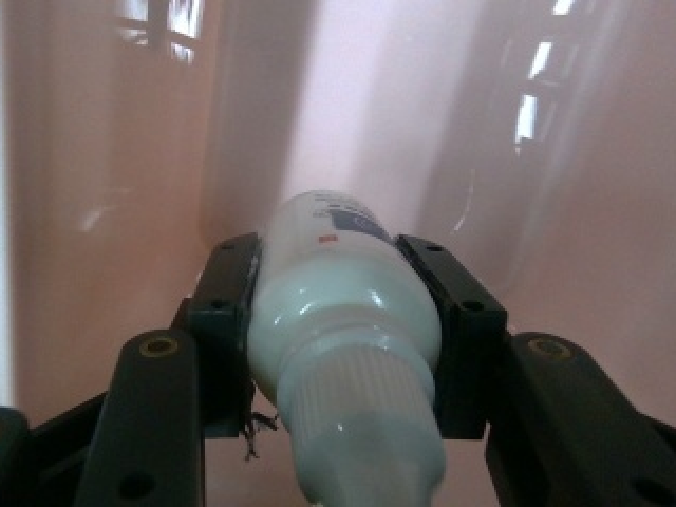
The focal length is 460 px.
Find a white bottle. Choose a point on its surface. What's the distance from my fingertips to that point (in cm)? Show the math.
Where the fingertips would meet: pixel (316, 279), depth ~ 11.2 cm
White bottle: pixel (345, 324), depth ~ 6.7 cm
Ahead = object depth - fingertip depth = 6.7 - 11.2 = -4.5 cm
Right of the fingertips ~ 0.1 cm
Down from the fingertips ~ 0.4 cm
Distance = sqrt(ahead**2 + right**2 + down**2) = sqrt((-4.5)**2 + 0.1**2 + 0.4**2) = 4.5 cm
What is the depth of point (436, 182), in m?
0.18
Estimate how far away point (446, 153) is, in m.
0.18
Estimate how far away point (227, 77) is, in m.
0.18
